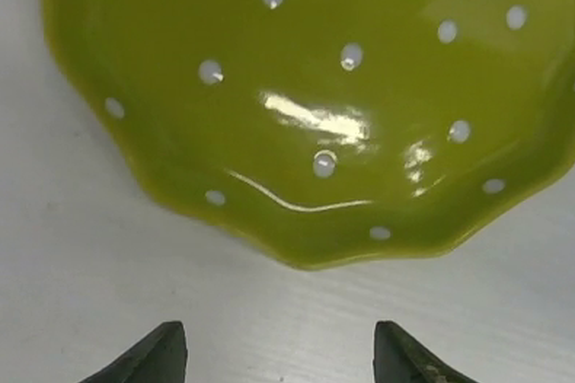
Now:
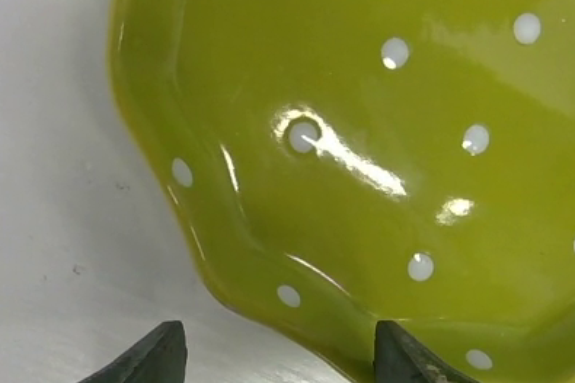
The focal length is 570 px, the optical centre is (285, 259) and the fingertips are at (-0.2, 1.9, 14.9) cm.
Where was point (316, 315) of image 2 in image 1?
[239, 214]
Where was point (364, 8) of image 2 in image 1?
out of view
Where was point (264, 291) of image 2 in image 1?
[195, 197]
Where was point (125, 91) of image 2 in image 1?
[61, 52]
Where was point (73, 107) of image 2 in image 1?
[29, 77]
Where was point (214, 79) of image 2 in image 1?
[132, 38]
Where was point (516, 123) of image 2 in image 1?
[383, 38]
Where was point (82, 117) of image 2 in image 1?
[37, 84]
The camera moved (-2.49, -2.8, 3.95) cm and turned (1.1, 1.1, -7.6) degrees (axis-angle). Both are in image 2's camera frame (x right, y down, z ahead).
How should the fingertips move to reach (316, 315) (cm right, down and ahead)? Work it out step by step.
Same point in image 1: (239, 214)
Lens distortion: small
With the camera's turn undone = (239, 214) rotated by (-1.1, -1.1, 7.6) degrees = (234, 218)
Disparity in y = 218 − 315 = -97 px
Pixels from centre = 218 − 259 = -41 px
Depth = (focal length × move down − pixels from centre × move ahead) / disparity = (570 × (-2.8) − (-41) × 3.95) / (-97) = (-1596 − (-161.95)) / (-97) = -1434.05 / (-97) = 14.8 cm
Right of the camera = (x − centre x) × depth / focal length = (316 − 285) × 14.8 / 570 = 0.8 cm
Down from the camera = (y − centre y) × depth / focal length = (315 − 259) × 14.8 / 570 = 1.5 cm
From the fingertips = (right, down, depth) − fingertips = (0.8, 1.5, 14.8) − (-0.2, 1.9, 14.9) = (1.0, -0.4, -0.1) cm
Between the fingers? yes
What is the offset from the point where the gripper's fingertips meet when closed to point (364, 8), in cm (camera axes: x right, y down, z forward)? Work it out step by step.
Same point in image 1: out of view, so can't triangulate
Depth ≈ 14.1 cm
Right of the camera = (x − centre x) × depth / focal length = (364 − 285) × 14.1 / 570 = 2.0 cm
Down from the camera = (y − centre y) × depth / focal length = (8 − 259) × 14.1 / 570 = -6.2 cm
From the fingertips = (right, down, depth) − fingertips = (2.0, -6.2, 14.1) − (-0.2, 1.9, 14.9) = (2.2, -8.1, -0.8) cm
Between the fingers? no
